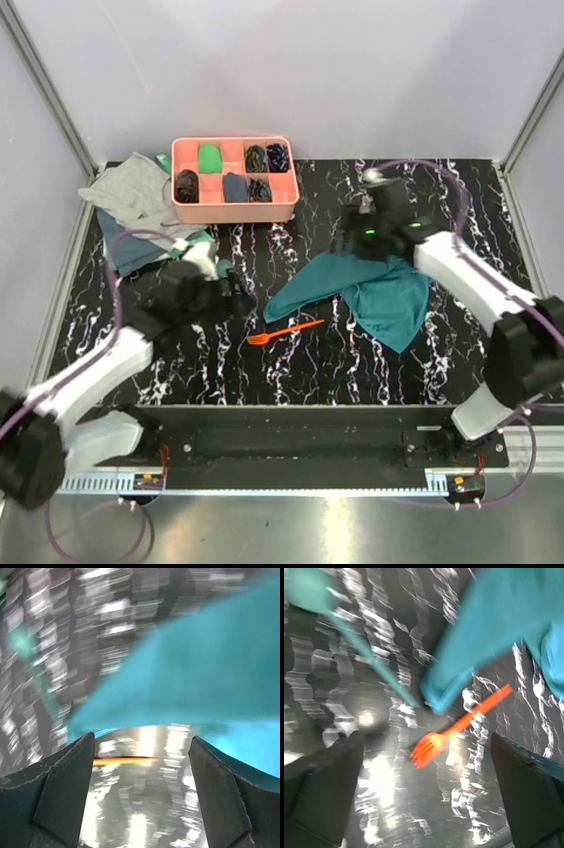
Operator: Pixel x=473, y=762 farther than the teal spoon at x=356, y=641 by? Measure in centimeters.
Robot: Around 6 centimeters deeper.
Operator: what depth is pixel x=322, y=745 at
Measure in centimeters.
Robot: 23 centimeters.
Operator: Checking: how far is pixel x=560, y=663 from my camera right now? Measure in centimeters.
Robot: Its depth is about 37 centimeters.
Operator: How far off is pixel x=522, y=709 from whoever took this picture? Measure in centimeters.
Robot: I'd estimate 34 centimeters.
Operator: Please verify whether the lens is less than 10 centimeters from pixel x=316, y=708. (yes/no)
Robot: no
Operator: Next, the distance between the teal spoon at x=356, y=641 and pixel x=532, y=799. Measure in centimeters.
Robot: 21 centimeters or so.
